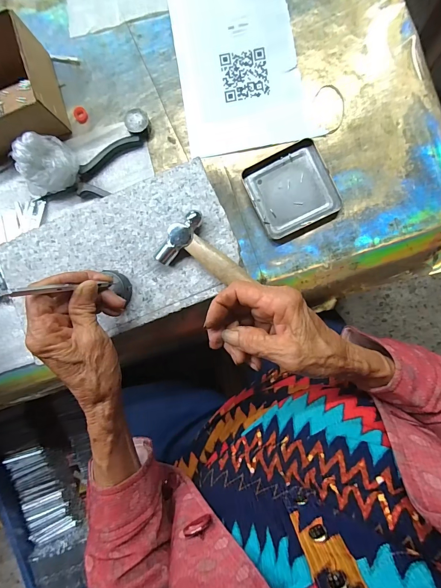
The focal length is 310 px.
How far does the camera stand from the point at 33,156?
1.164 ft

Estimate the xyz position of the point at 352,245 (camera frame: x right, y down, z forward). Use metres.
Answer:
(0.160, -0.059, 0.379)

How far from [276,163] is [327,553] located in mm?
378

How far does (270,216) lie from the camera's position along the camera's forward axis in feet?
1.277

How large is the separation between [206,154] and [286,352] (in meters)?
0.287

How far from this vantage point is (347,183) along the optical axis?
38.4 centimetres

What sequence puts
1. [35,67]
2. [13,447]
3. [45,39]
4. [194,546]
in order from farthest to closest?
1. [13,447]
2. [45,39]
3. [35,67]
4. [194,546]

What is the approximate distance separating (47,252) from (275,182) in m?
0.277

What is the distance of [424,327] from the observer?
2.915 feet

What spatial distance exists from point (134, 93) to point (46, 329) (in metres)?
0.339

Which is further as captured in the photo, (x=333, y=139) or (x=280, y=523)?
(x=333, y=139)

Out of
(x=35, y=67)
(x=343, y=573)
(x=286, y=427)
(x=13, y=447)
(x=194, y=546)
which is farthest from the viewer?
(x=13, y=447)

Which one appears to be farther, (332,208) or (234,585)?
(332,208)

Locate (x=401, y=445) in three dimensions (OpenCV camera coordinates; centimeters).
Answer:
(13.5, 11.3, 23.3)

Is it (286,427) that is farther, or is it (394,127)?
(394,127)

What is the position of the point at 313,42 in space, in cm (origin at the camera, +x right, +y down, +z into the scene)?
(11.7, -31.5, 39.0)

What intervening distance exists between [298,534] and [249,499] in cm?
6.3

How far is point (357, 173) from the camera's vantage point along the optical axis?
1.252 ft

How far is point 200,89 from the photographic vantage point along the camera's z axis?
0.396 metres

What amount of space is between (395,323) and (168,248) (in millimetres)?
818

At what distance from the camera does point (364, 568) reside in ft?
0.574

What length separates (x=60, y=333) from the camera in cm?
24.1

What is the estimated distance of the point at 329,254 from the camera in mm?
382
